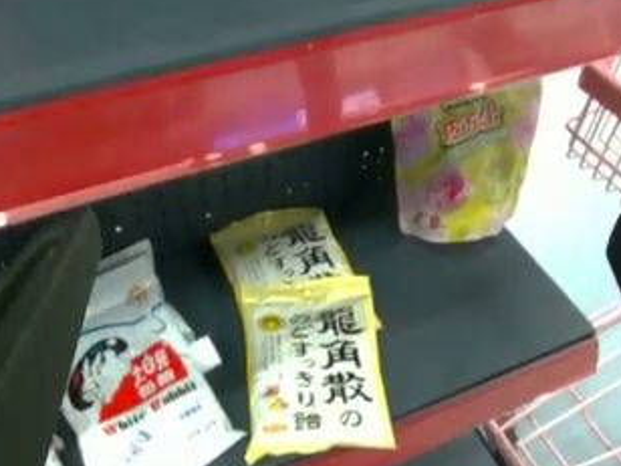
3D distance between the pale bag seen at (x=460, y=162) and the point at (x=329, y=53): 44.9 cm.
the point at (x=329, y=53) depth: 28.3 cm.
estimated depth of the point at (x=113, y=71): 25.7 cm.
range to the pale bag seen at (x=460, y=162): 70.7 cm.
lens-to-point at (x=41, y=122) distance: 25.1 cm.
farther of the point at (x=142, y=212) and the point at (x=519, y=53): The point at (x=142, y=212).
